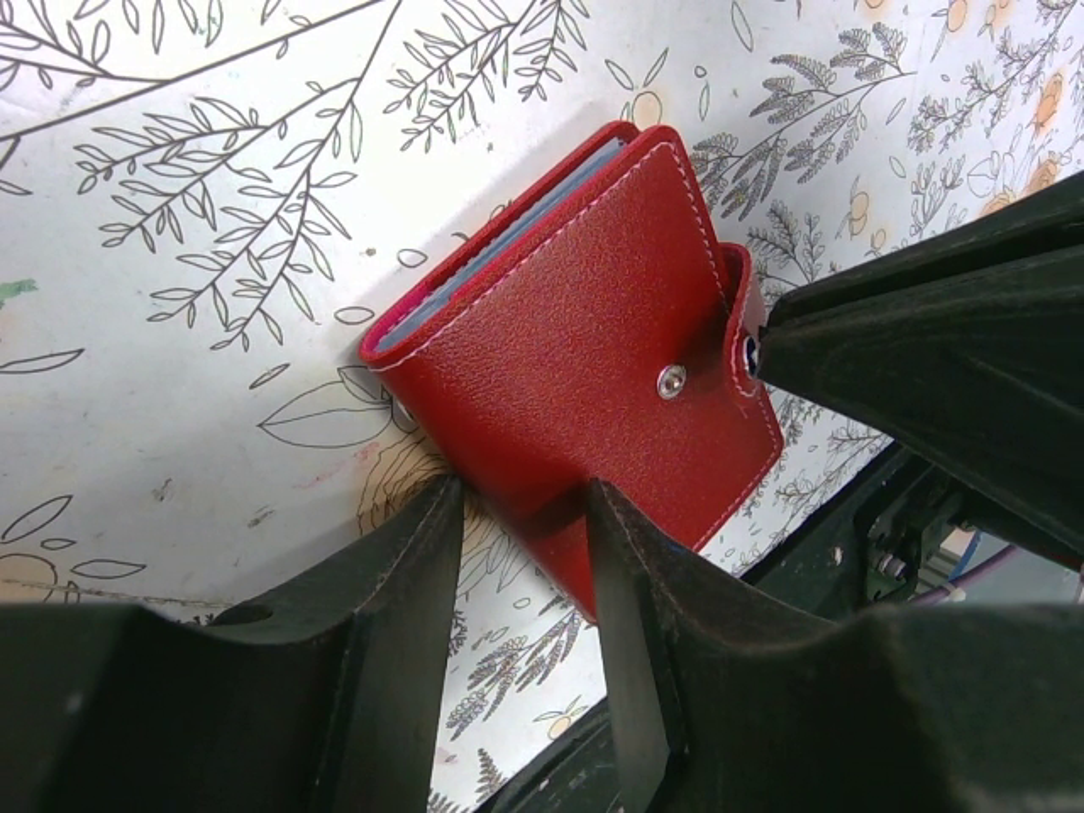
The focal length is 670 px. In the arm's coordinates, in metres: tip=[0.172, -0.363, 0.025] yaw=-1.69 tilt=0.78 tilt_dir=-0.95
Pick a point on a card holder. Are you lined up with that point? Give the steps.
Card holder: at (578, 348)
Spot straight below the gripper: (521, 492)
Offset right in the picture: about 0.008 m
Offset up in the picture: about 0.034 m
Picture right, in the arm's axes = (cos(yaw), sin(yaw)) = (cos(-1.69), sin(-1.69)) = (-0.119, -0.993)
Picture up, in the arm's axes = (-sin(yaw), cos(yaw)) = (0.993, -0.119)
Move = offset right * picture right + offset up * picture up = 0.008 * (-0.119, -0.993) + 0.034 * (0.993, -0.119) = (0.033, -0.012) m
Goal = tip + move = (0.172, -0.363) + (0.033, -0.012) = (0.205, -0.375) m
Length of the move = sqrt(0.033^2 + (-0.012)^2) = 0.035 m
Lined up (within 0.02 m)? 0.035 >= 0.02, so no
